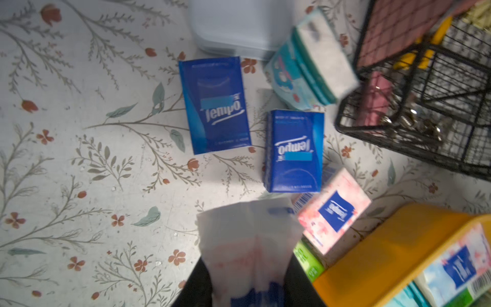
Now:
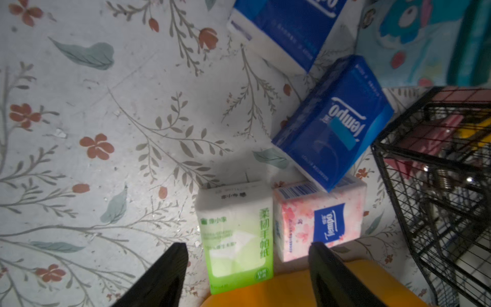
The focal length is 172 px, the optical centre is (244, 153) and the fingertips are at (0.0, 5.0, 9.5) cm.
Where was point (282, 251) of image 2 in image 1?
[318, 248]
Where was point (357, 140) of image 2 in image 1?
[311, 151]
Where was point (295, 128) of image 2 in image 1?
[268, 173]
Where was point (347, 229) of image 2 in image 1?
[354, 204]
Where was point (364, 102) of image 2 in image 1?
[297, 129]
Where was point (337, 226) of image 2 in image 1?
[343, 207]
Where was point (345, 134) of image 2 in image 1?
[299, 155]
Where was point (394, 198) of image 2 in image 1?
[390, 145]
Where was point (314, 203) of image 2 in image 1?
[314, 205]
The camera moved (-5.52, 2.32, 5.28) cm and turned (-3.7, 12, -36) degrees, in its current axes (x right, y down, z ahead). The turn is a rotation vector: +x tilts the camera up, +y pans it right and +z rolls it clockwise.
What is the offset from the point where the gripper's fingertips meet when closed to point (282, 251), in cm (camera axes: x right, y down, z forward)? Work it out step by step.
In image 1: (318, 248)
Lens distortion: small
Corrected for the turn = (318, 248) rotated by (3.7, -12, 36) degrees = (218, 245)
Parallax in x = 218 - 282 = -64 px
Pixels from centre = 218 - 244 = -26 px
Depth = (focal length * move right - pixels from centre * move ahead) / parallax = (172 * (-5.52) - (-26) * 5.28) / (-64) = (-949.44 - (-137.28)) / (-64) = -812.16 / (-64) = 12.7 cm
Right of the camera ~ 2.8 cm
Down from the camera ~ 6.8 cm
From the fingertips = (right, down, depth) - fingertips = (2.8, 6.8, 12.7) - (0.0, 5.0, 9.5) = (2.8, 1.8, 3.2) cm
Would the fingertips close on that exact spot? no
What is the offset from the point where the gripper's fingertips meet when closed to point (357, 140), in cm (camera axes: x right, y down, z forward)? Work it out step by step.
In image 1: (311, 151)
Lens distortion: small
Corrected for the turn = (311, 151) rotated by (3.7, -12, 36) degrees = (267, 168)
Parallax in x = 267 - 357 = -90 px
Pixels from centre = 267 - 244 = 23 px
Depth = (focal length * move right - pixels from centre * move ahead) / parallax = (172 * (-5.52) - 23 * 5.28) / (-90) = (-949.44 - 121.44) / (-90) = -1070.88 / (-90) = 11.9 cm
Right of the camera = (x - centre x) * depth / focal length = (357 - 244) * 11.9 / 172 = 7.8 cm
Down from the camera = (y - centre y) * depth / focal length = (140 - 153) * 11.9 / 172 = -0.9 cm
From the fingertips = (right, down, depth) - fingertips = (7.8, -0.9, 11.9) - (0.0, 5.0, 9.5) = (7.8, -5.9, 2.4) cm
Would the fingertips close on that exact spot? no
